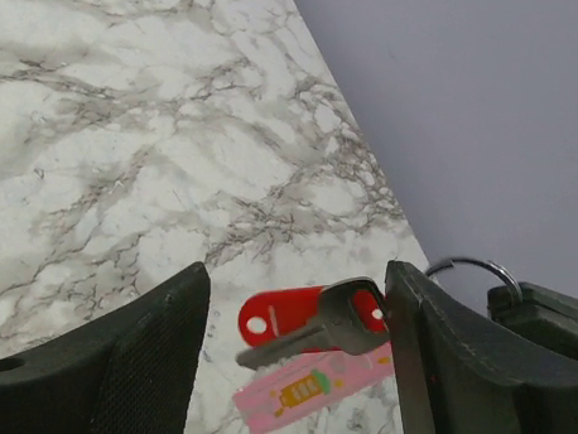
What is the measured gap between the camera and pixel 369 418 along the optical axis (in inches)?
18.76

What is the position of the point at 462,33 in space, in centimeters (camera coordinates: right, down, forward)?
(23.0, -24.3, 63.6)

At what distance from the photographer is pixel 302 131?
0.599 metres

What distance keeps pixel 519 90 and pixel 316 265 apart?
1.154 feet

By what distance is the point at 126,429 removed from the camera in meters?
0.086

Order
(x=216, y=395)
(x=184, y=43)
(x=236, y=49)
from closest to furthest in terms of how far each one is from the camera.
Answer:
(x=216, y=395) → (x=184, y=43) → (x=236, y=49)

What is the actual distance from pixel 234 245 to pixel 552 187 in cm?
42.0

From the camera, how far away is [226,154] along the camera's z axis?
0.489 metres

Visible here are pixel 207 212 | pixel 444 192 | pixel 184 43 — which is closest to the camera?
pixel 207 212

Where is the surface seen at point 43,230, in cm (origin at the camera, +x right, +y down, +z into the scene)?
(-16.2, 0.9, 33.7)

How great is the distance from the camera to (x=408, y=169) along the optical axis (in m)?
0.718

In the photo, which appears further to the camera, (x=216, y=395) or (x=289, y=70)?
(x=289, y=70)

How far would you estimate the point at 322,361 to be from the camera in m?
0.177

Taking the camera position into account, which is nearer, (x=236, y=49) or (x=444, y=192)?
(x=236, y=49)

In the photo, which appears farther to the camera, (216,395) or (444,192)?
(444,192)

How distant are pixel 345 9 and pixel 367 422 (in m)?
0.568

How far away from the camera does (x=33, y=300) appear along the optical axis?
31.5 cm

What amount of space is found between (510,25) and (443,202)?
0.247 metres

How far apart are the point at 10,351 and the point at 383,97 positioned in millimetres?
579

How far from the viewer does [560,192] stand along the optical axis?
0.601 m

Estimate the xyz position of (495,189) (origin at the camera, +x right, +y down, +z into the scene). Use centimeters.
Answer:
(27.8, -3.7, 64.9)

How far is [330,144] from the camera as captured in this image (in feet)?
2.070

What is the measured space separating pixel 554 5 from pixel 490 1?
0.255 ft
